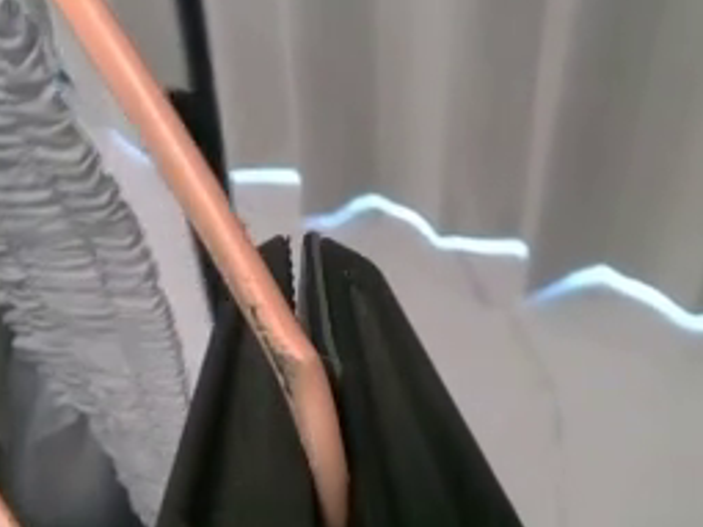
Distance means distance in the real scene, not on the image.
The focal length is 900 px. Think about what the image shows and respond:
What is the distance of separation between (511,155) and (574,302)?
0.263 metres

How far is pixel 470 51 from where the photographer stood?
4.332ft

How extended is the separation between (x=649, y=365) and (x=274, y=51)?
2.497 feet

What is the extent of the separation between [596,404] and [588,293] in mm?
213

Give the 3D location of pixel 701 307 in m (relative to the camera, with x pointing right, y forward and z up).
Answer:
(0.526, 1.443, -0.069)

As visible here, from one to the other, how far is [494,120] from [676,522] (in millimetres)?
618

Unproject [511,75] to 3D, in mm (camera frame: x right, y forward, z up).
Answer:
(222, 1324, 266)

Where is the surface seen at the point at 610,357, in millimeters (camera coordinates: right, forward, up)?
(388, 1422, -144)

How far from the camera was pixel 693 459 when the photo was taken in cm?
130.2

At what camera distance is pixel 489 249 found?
5.147 ft

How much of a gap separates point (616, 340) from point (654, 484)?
0.808 ft

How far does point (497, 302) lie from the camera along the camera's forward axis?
59.12 inches

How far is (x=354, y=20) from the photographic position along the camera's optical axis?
137.9 centimetres

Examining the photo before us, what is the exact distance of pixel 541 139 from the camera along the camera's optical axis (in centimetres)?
135.5

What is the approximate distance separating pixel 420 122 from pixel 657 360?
51.1 cm

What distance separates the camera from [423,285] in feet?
5.022

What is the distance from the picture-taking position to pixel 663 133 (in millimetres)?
1280

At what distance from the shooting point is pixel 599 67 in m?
1.241
